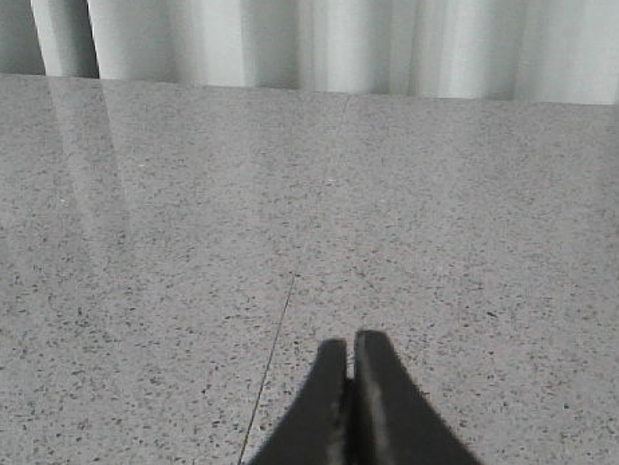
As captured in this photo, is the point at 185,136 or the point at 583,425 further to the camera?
the point at 185,136

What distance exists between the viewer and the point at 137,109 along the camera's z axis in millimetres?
661

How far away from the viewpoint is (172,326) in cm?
38.7

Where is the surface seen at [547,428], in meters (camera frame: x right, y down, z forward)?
(0.115, 0.094, 0.320)

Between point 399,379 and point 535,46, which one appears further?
point 535,46

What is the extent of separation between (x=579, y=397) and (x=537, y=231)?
158 mm

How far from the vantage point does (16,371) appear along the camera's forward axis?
1.181ft

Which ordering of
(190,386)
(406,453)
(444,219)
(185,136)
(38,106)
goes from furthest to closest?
1. (38,106)
2. (185,136)
3. (444,219)
4. (190,386)
5. (406,453)

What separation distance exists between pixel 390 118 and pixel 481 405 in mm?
369

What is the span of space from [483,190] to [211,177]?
0.219 m

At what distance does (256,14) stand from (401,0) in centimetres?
15.0

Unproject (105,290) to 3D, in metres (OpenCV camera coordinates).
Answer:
(-0.126, 0.035, 0.418)

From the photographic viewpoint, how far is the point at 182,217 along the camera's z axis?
1.603 ft

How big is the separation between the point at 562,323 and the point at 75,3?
0.606 m

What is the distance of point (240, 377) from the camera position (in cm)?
35.3

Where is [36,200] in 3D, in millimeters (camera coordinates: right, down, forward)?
(-205, -25, 512)

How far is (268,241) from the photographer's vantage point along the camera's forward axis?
459mm

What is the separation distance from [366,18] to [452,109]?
0.127 metres

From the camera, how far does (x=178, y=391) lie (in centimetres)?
34.5

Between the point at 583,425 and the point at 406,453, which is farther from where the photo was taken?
the point at 583,425

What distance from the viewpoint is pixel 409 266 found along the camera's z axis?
17.04 inches

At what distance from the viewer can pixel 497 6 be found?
64.5cm

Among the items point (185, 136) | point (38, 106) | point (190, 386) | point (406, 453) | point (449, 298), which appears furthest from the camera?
point (38, 106)
